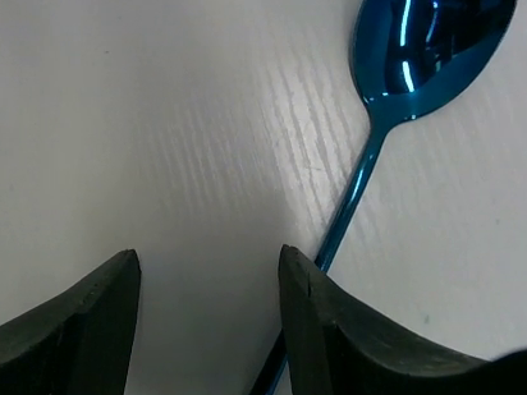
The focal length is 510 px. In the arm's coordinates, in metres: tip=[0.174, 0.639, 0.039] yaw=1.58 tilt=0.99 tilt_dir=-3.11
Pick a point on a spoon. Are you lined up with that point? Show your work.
Spoon: at (438, 7)
Spot straight below the gripper: (209, 257)
Offset right in the picture ≈ 0.063 m
Offset up in the picture ≈ 0.064 m
Picture right, in the arm's axes = (cos(yaw), sin(yaw)) = (cos(1.58), sin(1.58)) = (-0.009, 1.000)
Picture up, in the arm's axes = (-sin(yaw), cos(yaw)) = (-1.000, -0.009)
Move = offset right × picture right + offset up × picture up = 0.063 × (-0.009, 1.000) + 0.064 × (-1.000, -0.009) = (-0.065, 0.062) m
Goal = tip + move = (0.174, 0.639) + (-0.065, 0.062) = (0.109, 0.701) m
Length of the move = √((-0.065)² + 0.062²) = 0.090 m
Lined up (within 0.02 m)? 0.090 ≥ 0.02, so no
